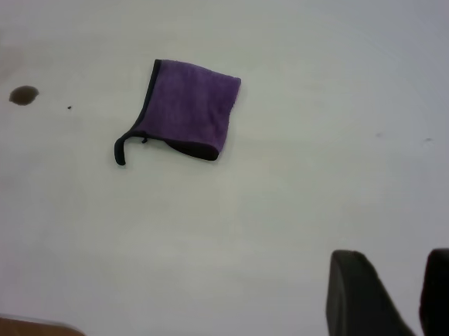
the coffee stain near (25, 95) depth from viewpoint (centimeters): 58.0
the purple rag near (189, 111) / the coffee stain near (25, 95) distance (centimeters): 20.3
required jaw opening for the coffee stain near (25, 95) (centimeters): 3.3
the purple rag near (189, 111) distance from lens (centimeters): 56.6
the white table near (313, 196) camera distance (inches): 20.6
